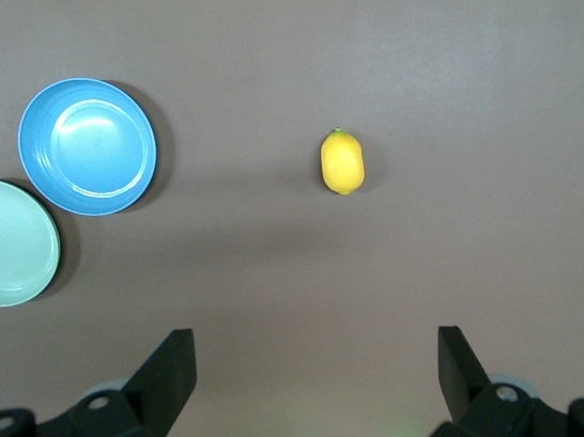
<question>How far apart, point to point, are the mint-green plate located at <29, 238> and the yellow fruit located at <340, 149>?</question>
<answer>50.1 centimetres</answer>
